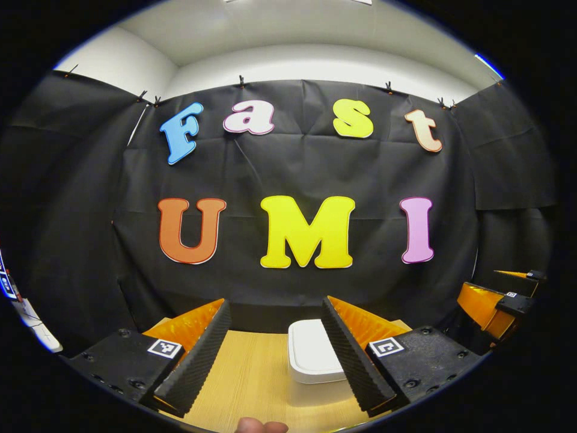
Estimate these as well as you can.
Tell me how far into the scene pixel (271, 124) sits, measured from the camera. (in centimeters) Approx. 70.9 centimeters
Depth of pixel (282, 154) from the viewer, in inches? Approx. 27.1 inches
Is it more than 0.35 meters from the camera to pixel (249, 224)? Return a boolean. True
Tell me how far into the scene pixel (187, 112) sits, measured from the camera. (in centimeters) Approx. 70.7 centimeters
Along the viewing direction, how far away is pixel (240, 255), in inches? Approx. 25.3 inches
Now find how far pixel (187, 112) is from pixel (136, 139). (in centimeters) Approx. 31.3 centimeters
